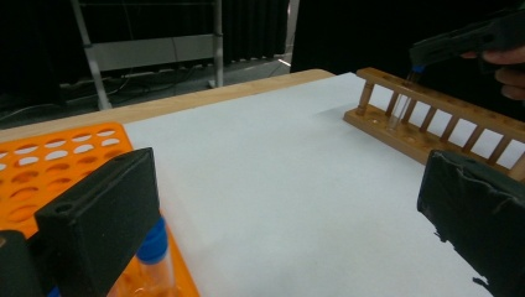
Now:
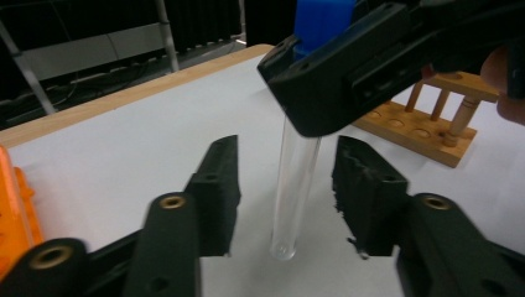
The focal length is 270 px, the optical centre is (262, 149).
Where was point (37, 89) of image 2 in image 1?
[97, 78]
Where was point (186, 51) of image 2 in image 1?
[230, 63]
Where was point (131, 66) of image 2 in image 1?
[178, 69]
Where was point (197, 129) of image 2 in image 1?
[267, 137]
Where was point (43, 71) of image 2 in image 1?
[106, 63]
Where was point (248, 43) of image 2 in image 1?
[295, 66]
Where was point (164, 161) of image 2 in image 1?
[240, 160]
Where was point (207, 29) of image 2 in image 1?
[253, 45]
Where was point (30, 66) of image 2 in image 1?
[96, 57]
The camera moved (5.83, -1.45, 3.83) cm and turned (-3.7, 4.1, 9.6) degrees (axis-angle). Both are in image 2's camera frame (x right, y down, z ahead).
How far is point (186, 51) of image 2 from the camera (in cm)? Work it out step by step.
Same point in image 1: (230, 63)
Lens distortion: small
Corrected for the turn = (230, 63) rotated by (3.7, -4.1, -9.6) degrees = (193, 51)
Disparity in x = 193 − 186 = 7 px, too small to triangulate
Estimated depth ≈ 227.2 cm
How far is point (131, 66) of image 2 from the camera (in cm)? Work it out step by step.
Same point in image 1: (178, 69)
Lens distortion: small
Corrected for the turn = (178, 69) rotated by (3.7, -4.1, -9.6) degrees = (140, 65)
Disparity in x = 140 − 131 = 9 px, too small to triangulate
Estimated depth ≈ 205.3 cm
